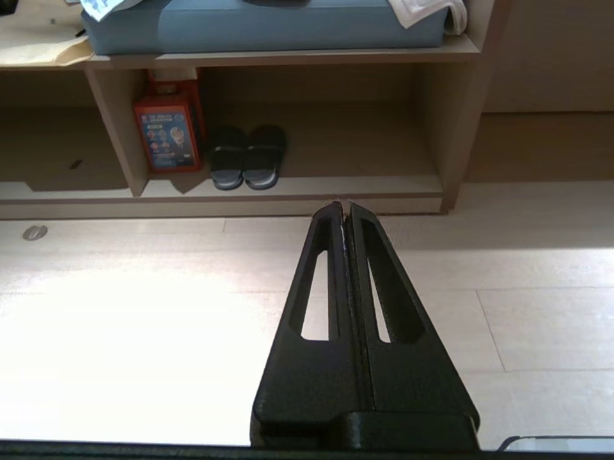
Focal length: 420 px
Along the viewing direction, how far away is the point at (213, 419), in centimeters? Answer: 74.1 centimeters
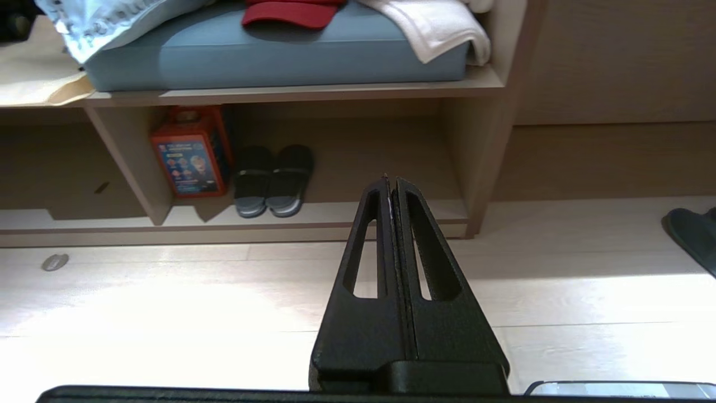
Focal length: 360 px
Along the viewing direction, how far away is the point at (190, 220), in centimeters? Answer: 94.2 centimeters
